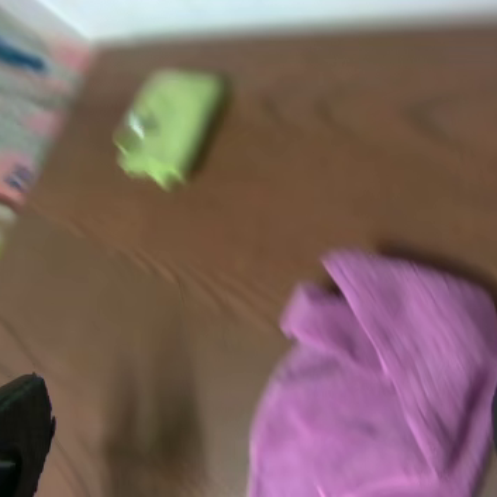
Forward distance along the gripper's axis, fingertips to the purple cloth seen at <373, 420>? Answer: around 20 cm
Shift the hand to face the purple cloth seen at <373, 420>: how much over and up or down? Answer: 9 cm to the right, 21 cm down
